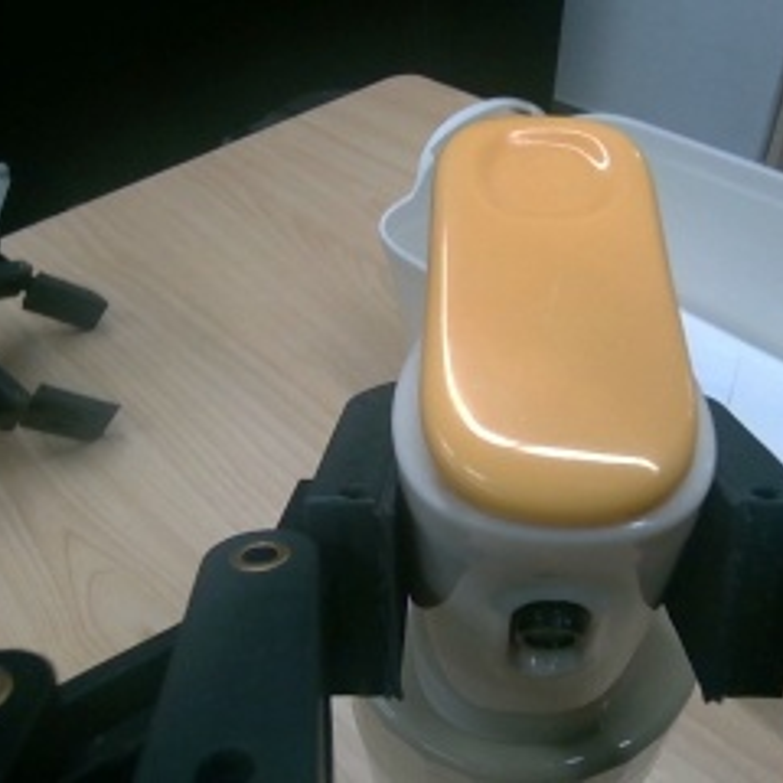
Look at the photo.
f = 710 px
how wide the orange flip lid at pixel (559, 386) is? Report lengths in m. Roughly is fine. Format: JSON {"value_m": 0.03}
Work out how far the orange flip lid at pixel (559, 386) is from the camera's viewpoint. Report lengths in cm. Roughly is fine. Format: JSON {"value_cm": 7}
